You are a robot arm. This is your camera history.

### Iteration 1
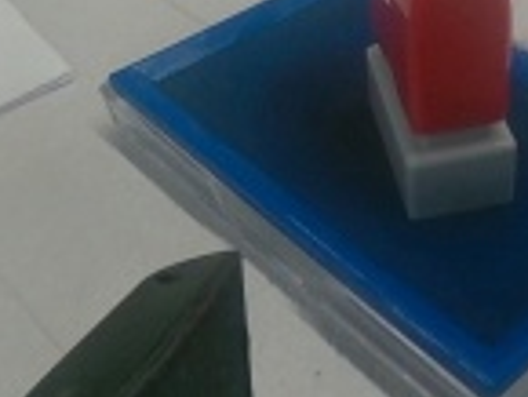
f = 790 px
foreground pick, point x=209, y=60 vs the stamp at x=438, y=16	the stamp at x=438, y=16
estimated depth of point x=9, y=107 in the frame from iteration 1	0.243 metres

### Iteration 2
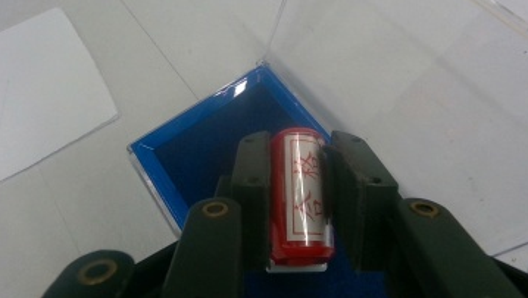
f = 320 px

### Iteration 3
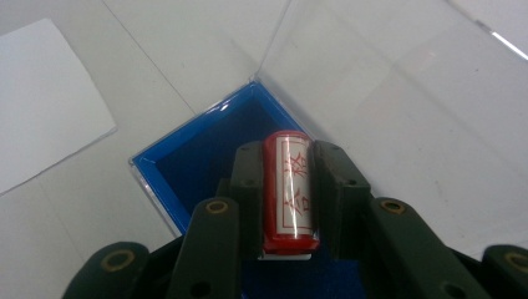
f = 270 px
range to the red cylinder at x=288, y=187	0.073 metres
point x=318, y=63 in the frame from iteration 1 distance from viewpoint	0.212 metres
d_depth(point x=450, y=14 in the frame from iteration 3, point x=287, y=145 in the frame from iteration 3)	0.136 metres

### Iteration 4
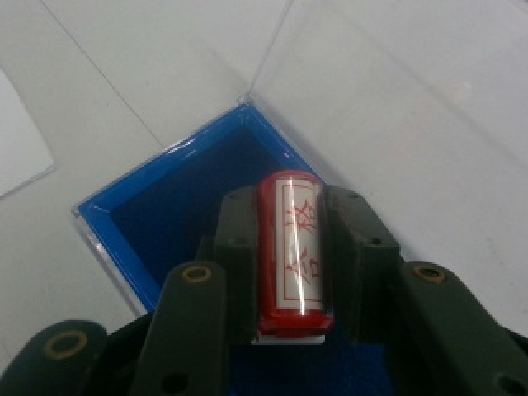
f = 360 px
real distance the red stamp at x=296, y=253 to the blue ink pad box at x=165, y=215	0.077 metres
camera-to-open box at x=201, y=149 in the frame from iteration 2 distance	0.158 metres
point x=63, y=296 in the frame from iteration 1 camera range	0.189 metres

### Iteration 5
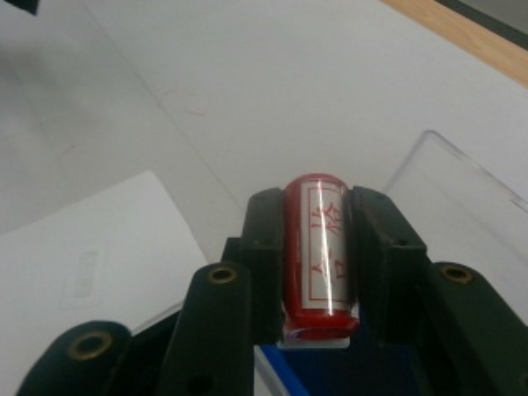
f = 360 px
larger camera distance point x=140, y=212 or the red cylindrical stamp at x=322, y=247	point x=140, y=212
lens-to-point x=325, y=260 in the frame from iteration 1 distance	0.164 metres

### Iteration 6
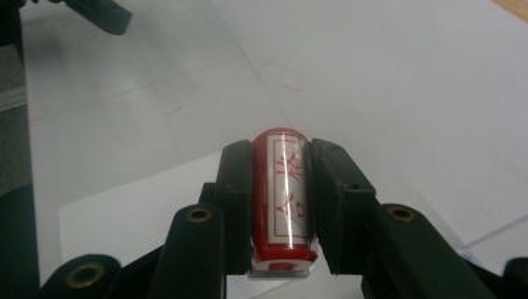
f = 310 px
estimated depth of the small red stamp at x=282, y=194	0.075 metres
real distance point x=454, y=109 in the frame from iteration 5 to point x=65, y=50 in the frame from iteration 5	0.379 metres
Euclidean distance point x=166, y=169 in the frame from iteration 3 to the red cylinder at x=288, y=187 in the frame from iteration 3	0.087 metres
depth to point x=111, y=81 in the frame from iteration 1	0.217 metres
